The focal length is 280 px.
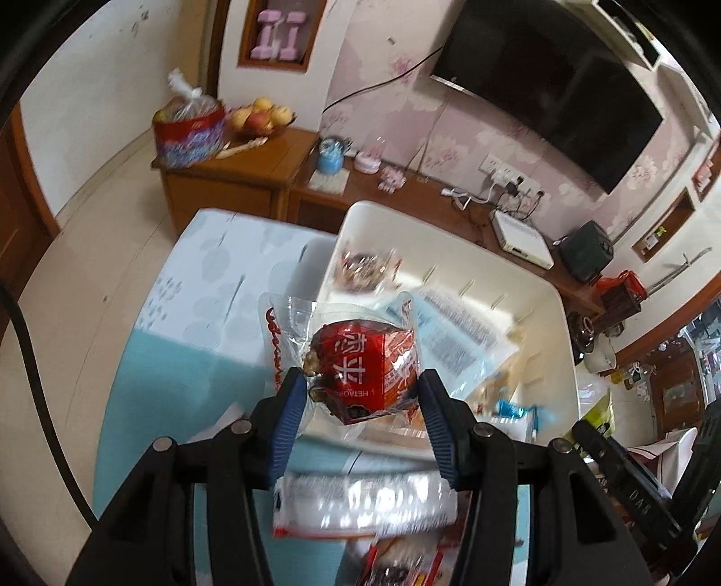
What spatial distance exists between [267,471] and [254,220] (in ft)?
1.185

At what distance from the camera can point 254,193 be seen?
0.750 m

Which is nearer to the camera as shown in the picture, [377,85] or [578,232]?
[377,85]

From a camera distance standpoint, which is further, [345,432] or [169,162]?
[169,162]

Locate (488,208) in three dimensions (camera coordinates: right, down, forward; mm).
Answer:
(626, -471, 1180)

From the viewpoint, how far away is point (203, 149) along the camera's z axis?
0.638 m

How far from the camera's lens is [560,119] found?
0.714m

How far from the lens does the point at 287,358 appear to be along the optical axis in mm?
130

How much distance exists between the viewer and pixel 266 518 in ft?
0.620

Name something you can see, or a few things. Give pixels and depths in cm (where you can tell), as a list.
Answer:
- white bin [449,239]: 31.5 cm
- wooden cabinet [235,176]: 69.5 cm
- TV [550,86]
- fruit bowl [259,120]: 70.7 cm
- red tin [189,135]: 56.5 cm

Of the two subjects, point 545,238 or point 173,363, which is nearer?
point 173,363

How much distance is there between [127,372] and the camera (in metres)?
0.213

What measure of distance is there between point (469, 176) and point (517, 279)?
3.360 ft

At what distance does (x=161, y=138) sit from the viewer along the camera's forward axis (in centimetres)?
54.3

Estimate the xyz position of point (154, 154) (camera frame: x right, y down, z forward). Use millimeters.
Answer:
(-1428, -1060, 1327)

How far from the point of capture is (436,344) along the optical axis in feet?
0.892

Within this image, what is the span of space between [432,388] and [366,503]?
159 millimetres

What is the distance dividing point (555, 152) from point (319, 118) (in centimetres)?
107.2
